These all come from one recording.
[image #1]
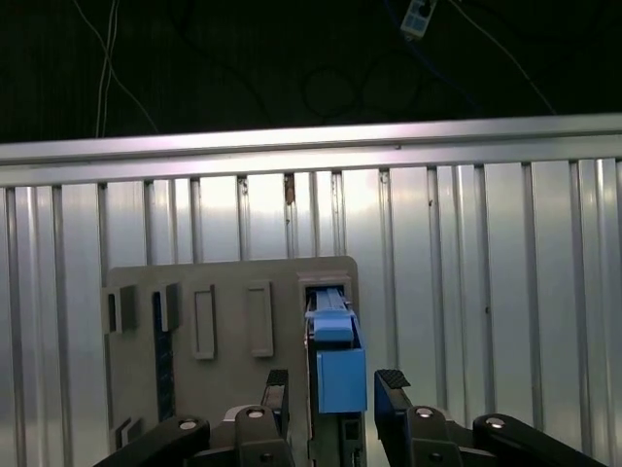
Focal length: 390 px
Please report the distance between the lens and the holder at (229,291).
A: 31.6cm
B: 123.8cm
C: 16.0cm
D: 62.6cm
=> A
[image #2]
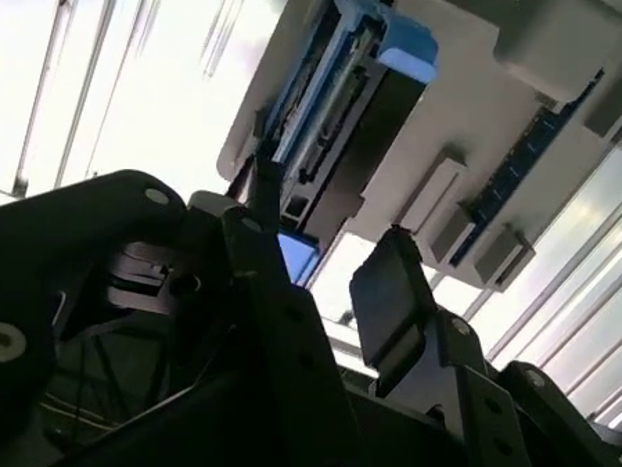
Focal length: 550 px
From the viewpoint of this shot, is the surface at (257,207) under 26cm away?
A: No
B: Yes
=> B
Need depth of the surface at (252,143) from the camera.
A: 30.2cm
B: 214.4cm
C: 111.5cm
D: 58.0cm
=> A
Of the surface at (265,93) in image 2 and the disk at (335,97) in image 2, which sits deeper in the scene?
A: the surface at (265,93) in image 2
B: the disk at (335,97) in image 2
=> A
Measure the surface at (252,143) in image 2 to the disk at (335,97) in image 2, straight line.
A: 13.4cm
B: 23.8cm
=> A
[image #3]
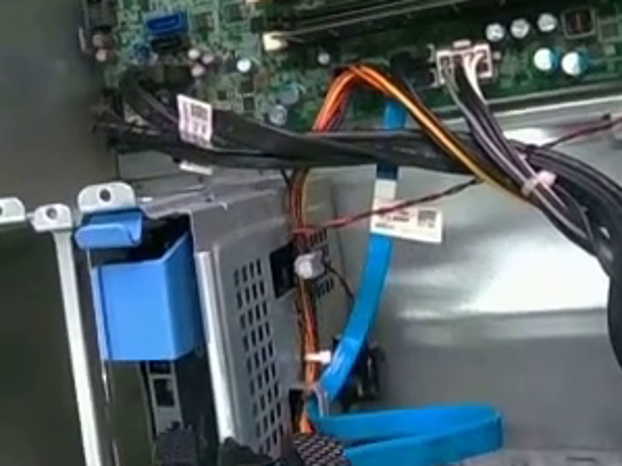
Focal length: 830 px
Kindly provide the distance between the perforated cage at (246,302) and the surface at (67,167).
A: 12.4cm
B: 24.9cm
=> A
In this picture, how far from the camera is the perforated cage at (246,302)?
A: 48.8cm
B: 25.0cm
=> B
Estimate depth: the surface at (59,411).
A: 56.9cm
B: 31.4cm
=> B
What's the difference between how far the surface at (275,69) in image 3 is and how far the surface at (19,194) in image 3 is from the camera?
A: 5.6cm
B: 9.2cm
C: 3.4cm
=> A
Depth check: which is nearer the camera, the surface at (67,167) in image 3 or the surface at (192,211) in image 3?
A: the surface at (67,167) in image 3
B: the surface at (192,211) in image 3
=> B
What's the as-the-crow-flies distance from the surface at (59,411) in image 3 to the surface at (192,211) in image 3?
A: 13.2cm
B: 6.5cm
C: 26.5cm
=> A
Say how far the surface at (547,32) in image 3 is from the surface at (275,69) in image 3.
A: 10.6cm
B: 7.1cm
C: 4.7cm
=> A
